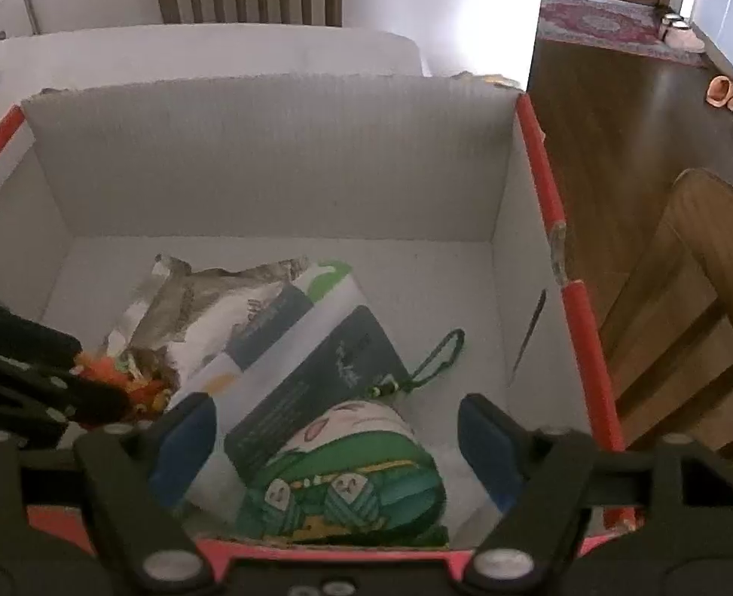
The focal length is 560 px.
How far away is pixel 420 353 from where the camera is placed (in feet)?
0.95

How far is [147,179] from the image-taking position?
0.30m

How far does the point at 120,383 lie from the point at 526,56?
128.8 cm

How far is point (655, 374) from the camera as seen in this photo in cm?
45.7

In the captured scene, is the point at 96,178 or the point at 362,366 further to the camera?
the point at 96,178

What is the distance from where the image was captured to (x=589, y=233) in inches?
56.65

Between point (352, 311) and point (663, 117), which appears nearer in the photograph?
point (352, 311)

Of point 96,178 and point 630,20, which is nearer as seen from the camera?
point 96,178

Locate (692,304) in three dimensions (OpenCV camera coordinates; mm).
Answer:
(788, 22, 1190)

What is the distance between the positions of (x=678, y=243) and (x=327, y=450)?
1.171 ft

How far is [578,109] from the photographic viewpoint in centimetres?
182.7

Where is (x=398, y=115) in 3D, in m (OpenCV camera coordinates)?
(0.017, -0.091, 0.271)

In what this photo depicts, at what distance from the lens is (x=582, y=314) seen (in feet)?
0.57

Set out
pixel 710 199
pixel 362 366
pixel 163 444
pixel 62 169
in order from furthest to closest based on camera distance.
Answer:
1. pixel 710 199
2. pixel 62 169
3. pixel 362 366
4. pixel 163 444

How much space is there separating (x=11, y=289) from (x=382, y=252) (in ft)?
0.71

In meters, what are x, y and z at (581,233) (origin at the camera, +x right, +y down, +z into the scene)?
(0.586, -0.169, 1.438)

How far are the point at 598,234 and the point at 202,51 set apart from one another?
1.23 m

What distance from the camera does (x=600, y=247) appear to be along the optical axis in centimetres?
140.8

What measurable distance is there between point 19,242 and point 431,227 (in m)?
0.24

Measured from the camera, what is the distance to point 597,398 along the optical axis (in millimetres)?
156

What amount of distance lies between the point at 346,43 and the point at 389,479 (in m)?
0.46

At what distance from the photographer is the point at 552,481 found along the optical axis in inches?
3.08

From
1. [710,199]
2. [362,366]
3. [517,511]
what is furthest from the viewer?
[710,199]
